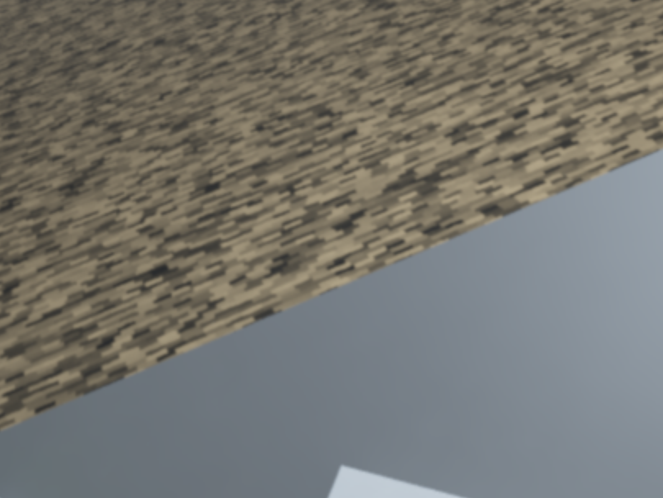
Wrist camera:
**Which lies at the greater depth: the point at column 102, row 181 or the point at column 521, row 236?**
The point at column 102, row 181.

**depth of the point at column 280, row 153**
About 1978 millimeters.

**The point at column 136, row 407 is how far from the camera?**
About 335 millimeters.

